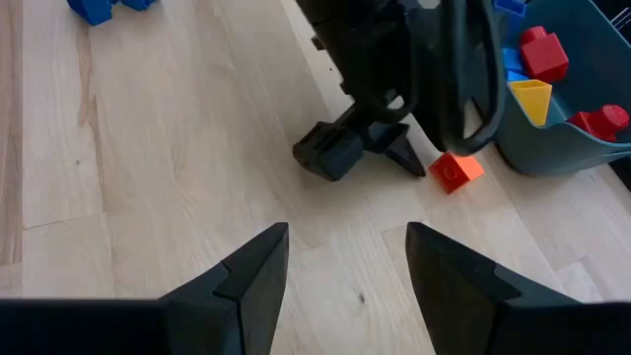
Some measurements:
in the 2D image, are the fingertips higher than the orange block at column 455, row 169 No.
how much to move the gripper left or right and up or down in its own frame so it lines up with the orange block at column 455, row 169 10.8 centimetres right; 3.2 centimetres down.
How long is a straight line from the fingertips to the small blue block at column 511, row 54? Approx. 34.7 centimetres.
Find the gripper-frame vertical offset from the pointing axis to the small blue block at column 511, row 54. 6.3 centimetres up.
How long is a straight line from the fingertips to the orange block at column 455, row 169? Approx. 20.1 centimetres.
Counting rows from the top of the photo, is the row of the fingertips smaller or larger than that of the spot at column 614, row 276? Smaller.
